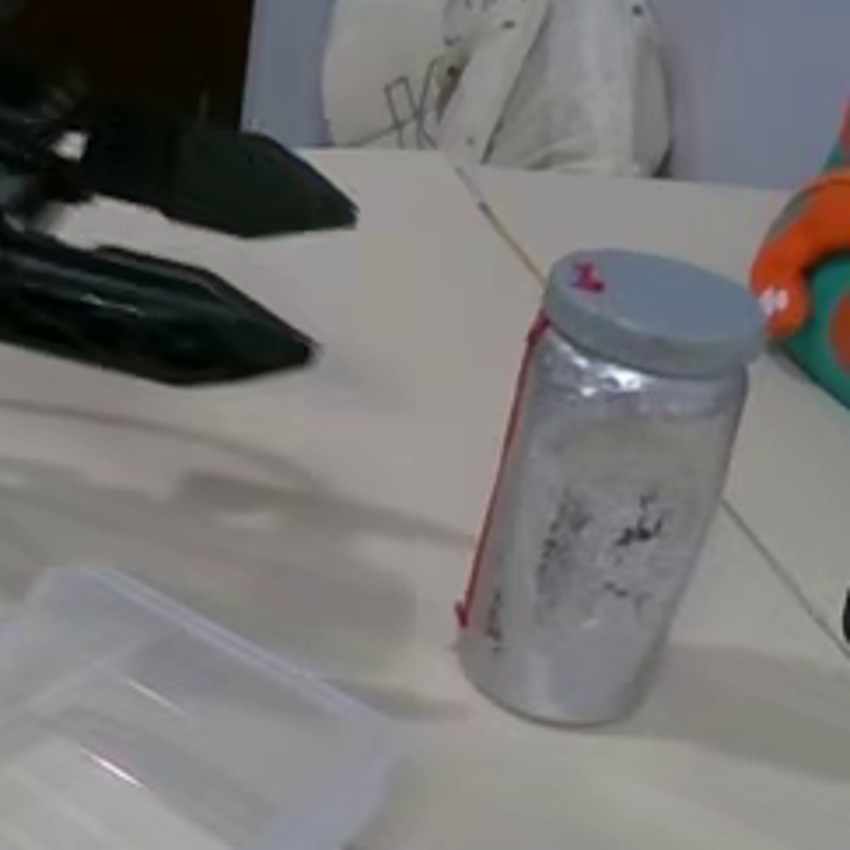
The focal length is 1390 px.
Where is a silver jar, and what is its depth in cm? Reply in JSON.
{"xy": [641, 344], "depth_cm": 31.2}
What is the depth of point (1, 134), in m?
0.32
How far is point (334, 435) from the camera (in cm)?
48.5
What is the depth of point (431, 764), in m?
0.35
